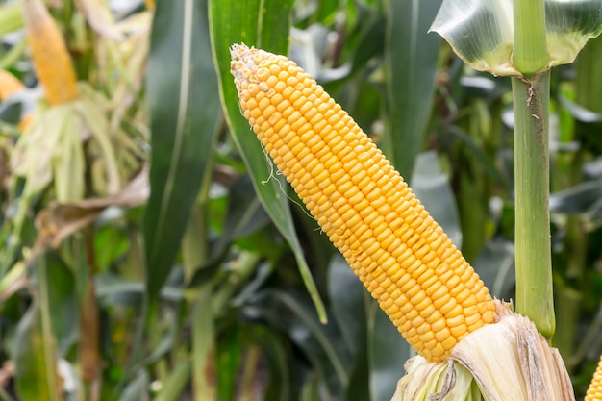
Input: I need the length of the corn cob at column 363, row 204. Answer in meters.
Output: The estimate for the length of the corn cob at column 363, row 204 is 0.184 m.
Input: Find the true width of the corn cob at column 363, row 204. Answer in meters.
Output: The real-world width of the corn cob at column 363, row 204 is close to 0.046 m.
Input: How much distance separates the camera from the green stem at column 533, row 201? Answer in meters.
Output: Along the camera's viewing axis, the green stem at column 533, row 201 is 0.549 m out.
